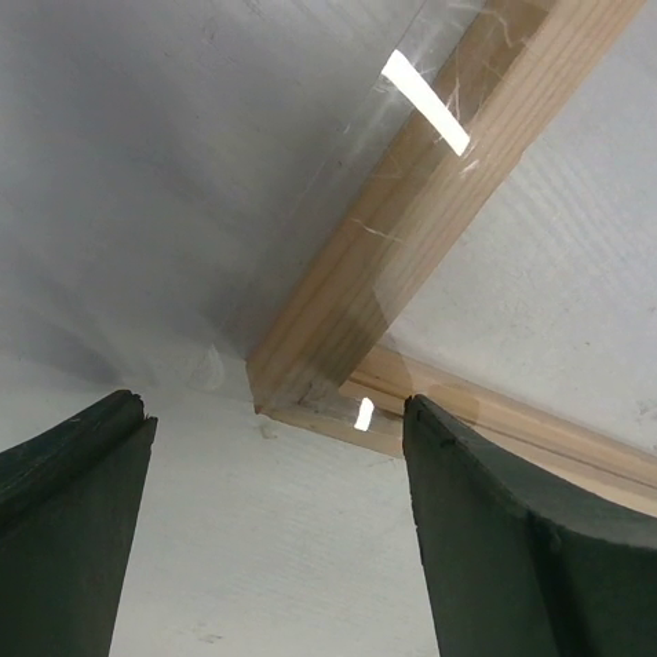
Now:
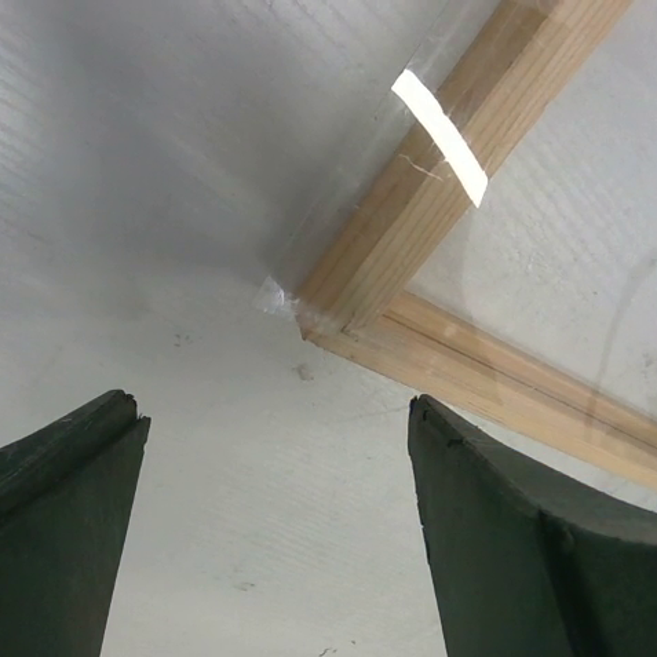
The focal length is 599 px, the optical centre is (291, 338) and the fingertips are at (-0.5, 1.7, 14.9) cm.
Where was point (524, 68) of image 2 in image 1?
[515, 87]
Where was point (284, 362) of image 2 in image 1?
[239, 428]
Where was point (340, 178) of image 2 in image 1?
[298, 219]
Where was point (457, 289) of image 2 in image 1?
[437, 342]
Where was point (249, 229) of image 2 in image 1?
[196, 284]
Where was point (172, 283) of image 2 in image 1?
[106, 348]
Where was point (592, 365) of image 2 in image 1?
[584, 414]
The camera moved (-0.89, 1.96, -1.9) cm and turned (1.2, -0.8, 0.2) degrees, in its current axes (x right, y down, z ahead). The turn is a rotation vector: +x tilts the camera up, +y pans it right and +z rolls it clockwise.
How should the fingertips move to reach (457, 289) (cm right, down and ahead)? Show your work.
Same point in image 1: (437, 342)
Lens distortion: small
Without the rotation = (437, 342) rotated by (-1.2, 0.8, -0.2) degrees = (446, 354)
Parallax in y = 354 − 289 = 65 px
Pixels from centre = 354 − 338 = 16 px
Depth = (focal length × move down − pixels from centre × move ahead) ÷ parallax = (599 × 1.96 − 16 × (-1.9)) ÷ 65 = (1174.04 − (-30.4)) ÷ 65 = 1204.44 ÷ 65 = 18.5 cm
Right of the camera = (x − centre x) × depth ÷ focal length = (457 − 291) × 18.5 ÷ 599 = 5.1 cm
Down from the camera = (y − centre y) × depth ÷ focal length = (289 − 338) × 18.5 ÷ 599 = -1.5 cm
From the fingertips = (right, down, depth) − fingertips = (5.1, -1.5, 18.5) − (-0.5, 1.7, 14.9) = (5.6, -3.2, 3.6) cm
Would closing now pinch that exact spot? no
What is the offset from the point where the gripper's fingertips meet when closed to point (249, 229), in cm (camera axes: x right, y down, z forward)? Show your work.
Same point in image 1: (196, 284)
Lens distortion: small
Without the rotation = (196, 284) rotated by (-1.2, 0.8, -0.2) degrees = (205, 297)
Parallax in y = 297 − 229 = 68 px
Pixels from centre = 297 − 338 = -41 px
Depth = (focal length × move down − pixels from centre × move ahead) ÷ parallax = (599 × 1.96 − (-41) × (-1.9)) ÷ 68 = (1174.04 − 77.9) ÷ 68 = 1096.14 ÷ 68 = 16.1 cm
Right of the camera = (x − centre x) × depth ÷ focal length = (249 − 291) × 16.1 ÷ 599 = -1.1 cm
Down from the camera = (y − centre y) × depth ÷ focal length = (229 − 338) × 16.1 ÷ 599 = -2.9 cm
From the fingertips = (right, down, depth) − fingertips = (-1.1, -2.9, 16.1) − (-0.5, 1.7, 14.9) = (-0.6, -4.6, 1.2) cm
Would closing now pinch that exact spot? no
